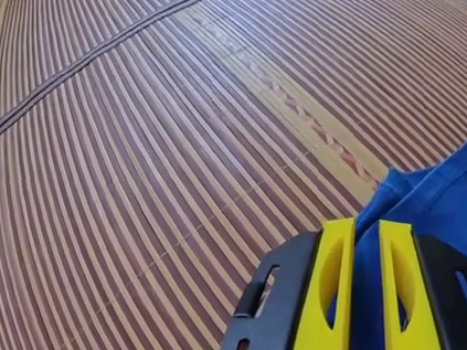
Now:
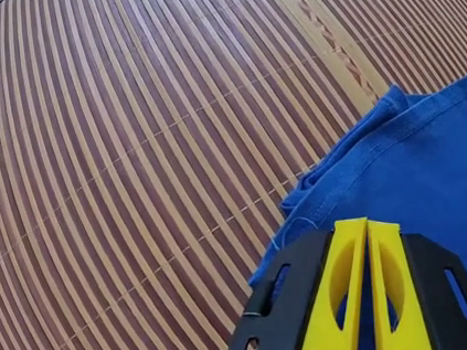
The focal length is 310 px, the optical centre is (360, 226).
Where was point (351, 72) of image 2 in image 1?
[347, 162]
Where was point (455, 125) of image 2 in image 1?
[465, 194]
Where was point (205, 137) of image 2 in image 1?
[208, 255]
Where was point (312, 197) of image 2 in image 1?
hidden
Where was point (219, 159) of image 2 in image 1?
[223, 276]
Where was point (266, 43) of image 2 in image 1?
[257, 149]
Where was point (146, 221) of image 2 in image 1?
[161, 341]
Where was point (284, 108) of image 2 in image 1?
[282, 214]
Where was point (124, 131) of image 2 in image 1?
[133, 255]
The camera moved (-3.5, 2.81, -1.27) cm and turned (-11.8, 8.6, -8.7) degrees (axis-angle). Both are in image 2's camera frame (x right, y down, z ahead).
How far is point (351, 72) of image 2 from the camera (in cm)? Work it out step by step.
Same point in image 1: (347, 162)
Lens distortion: too large to triangulate
Depth ≈ 30.2 cm
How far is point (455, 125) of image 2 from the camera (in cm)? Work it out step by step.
Same point in image 1: (465, 194)
Lens distortion: too large to triangulate
Depth ≈ 32.9 cm
